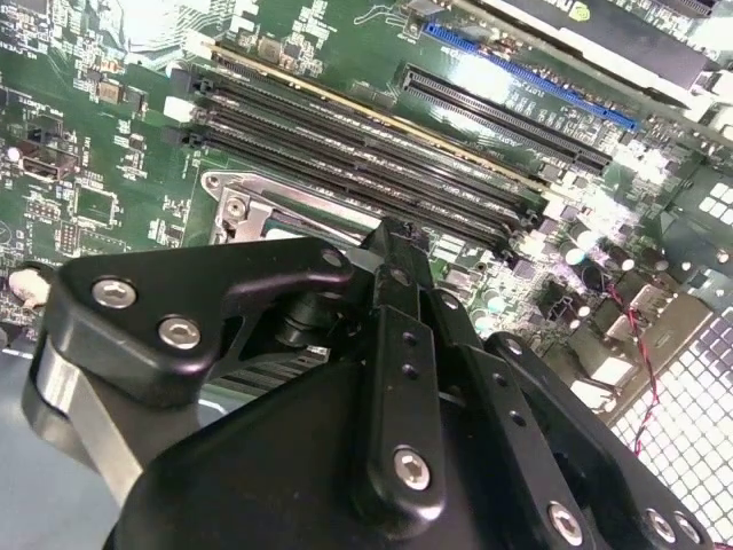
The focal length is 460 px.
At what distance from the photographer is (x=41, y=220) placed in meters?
0.198

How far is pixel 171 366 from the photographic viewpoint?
6.4 centimetres

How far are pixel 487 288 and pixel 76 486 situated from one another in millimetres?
199

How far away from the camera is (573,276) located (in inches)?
8.53

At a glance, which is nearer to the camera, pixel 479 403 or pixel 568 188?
pixel 479 403

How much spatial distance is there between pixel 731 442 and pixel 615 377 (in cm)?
5.0

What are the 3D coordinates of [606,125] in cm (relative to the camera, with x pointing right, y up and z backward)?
(9.7, 5.9, -18.1)

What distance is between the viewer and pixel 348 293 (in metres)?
0.111

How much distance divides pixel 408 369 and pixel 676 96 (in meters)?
0.095

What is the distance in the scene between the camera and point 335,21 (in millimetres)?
161

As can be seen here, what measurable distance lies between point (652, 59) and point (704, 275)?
122 mm

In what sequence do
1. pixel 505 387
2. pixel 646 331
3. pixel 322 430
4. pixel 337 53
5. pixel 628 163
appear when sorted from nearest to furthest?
pixel 322 430 < pixel 505 387 < pixel 337 53 < pixel 628 163 < pixel 646 331

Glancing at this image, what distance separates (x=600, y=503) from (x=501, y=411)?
0.091 ft

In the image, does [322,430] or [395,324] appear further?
[395,324]

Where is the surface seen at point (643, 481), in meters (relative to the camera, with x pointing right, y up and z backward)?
(0.054, -0.040, -0.086)

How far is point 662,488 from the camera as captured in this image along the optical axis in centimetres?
8.6

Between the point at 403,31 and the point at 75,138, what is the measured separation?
0.135 m

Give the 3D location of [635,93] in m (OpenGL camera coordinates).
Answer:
(0.066, 0.043, -0.109)

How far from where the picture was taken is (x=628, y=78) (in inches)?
4.24

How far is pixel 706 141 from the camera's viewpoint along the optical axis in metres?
0.138

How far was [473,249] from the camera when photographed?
0.686 ft

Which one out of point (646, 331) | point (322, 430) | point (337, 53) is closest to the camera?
point (322, 430)

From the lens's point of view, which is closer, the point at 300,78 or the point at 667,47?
the point at 667,47
